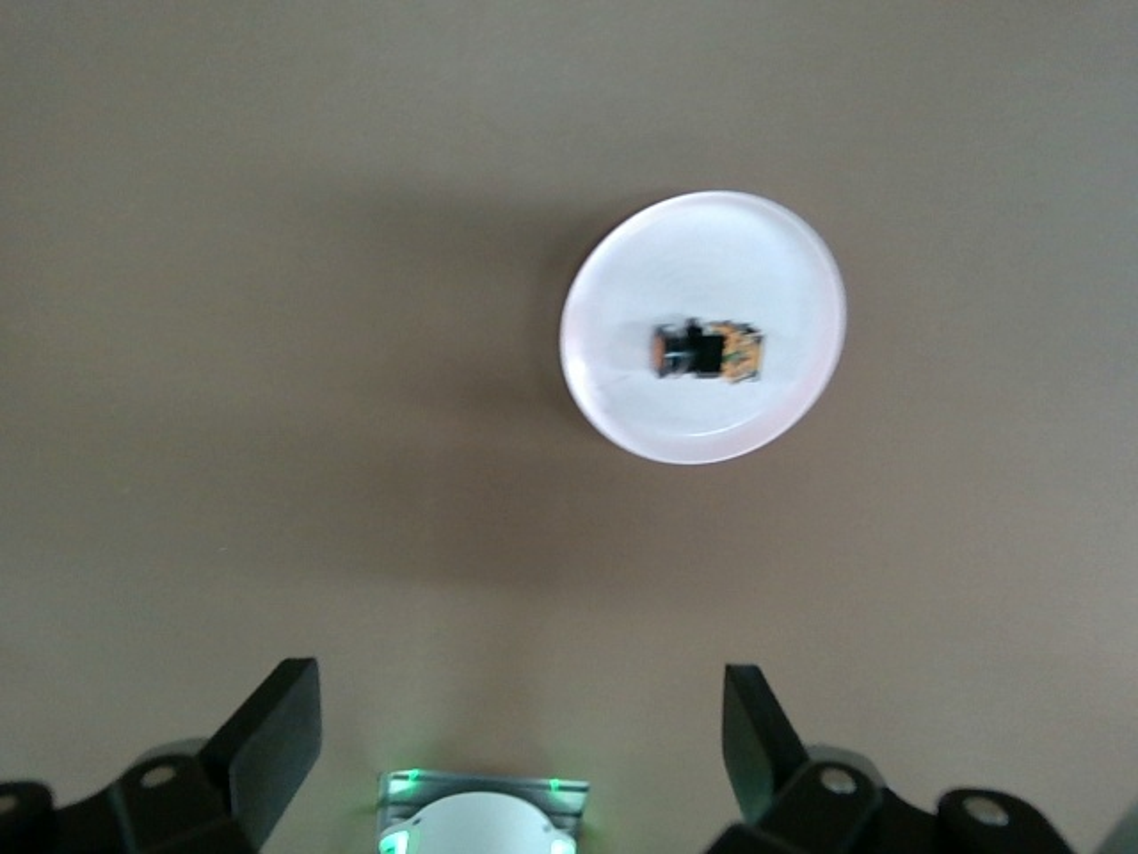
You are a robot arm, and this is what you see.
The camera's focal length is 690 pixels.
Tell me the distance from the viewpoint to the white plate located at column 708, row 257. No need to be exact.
About 44 centimetres
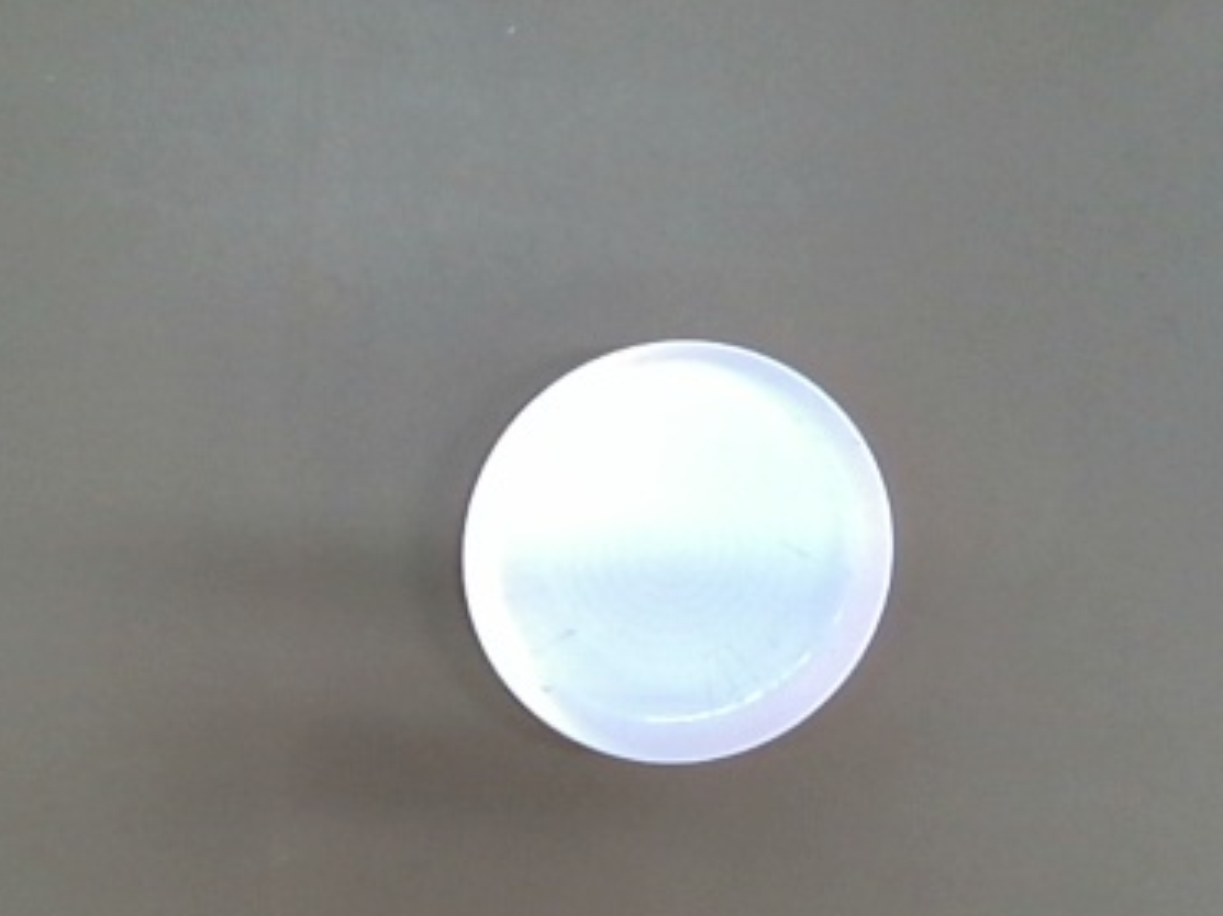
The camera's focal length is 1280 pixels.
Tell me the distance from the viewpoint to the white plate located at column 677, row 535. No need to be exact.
About 56 centimetres
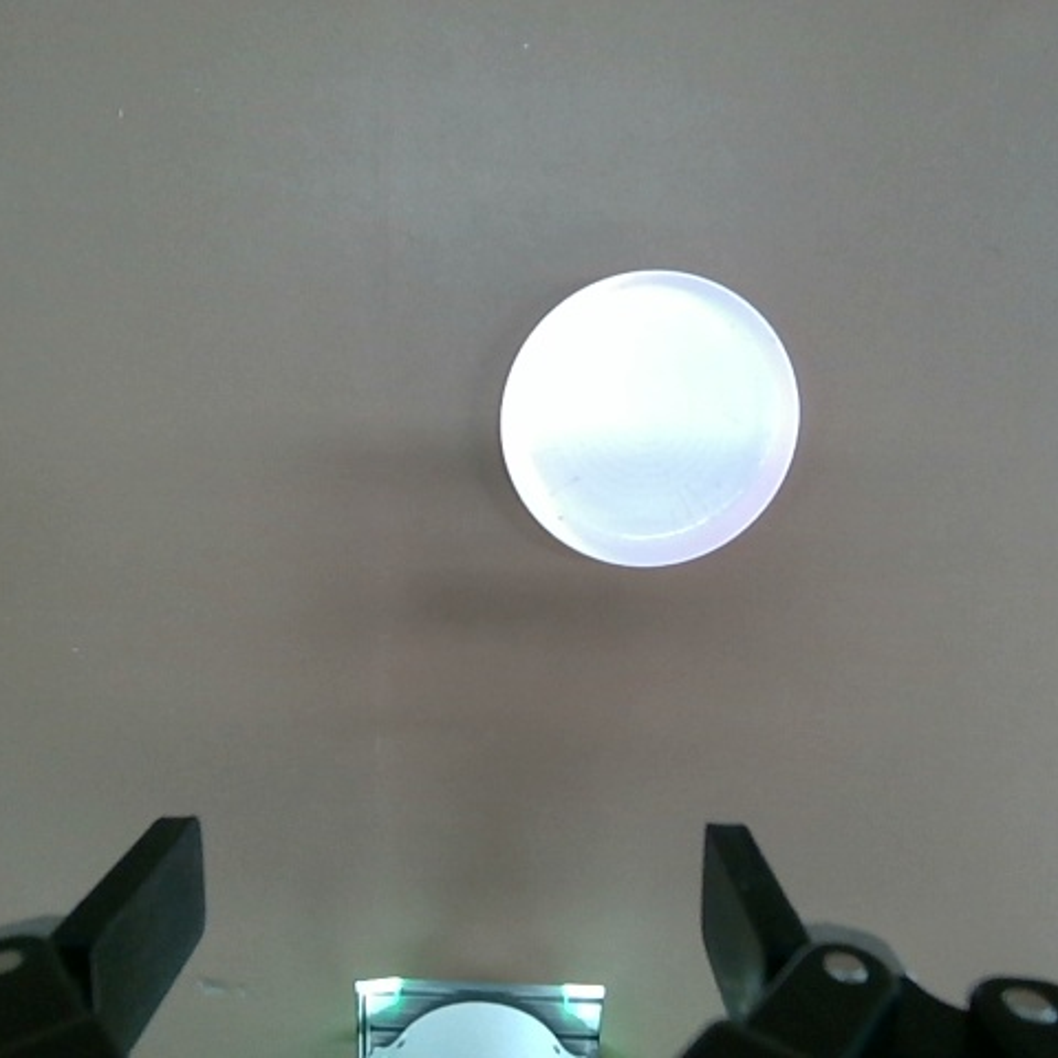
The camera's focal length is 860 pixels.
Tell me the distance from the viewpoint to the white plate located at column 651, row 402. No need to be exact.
About 54 centimetres
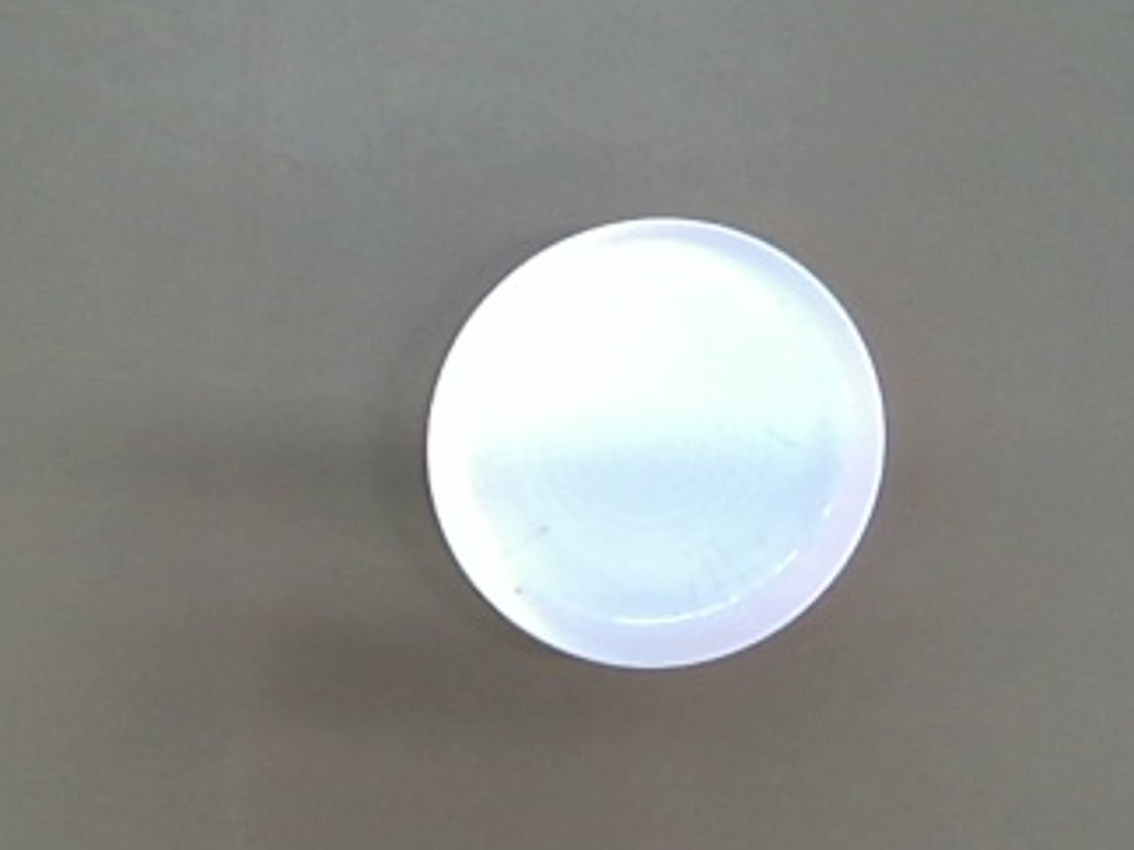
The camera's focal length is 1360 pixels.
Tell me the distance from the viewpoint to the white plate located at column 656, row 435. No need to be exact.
About 56 centimetres
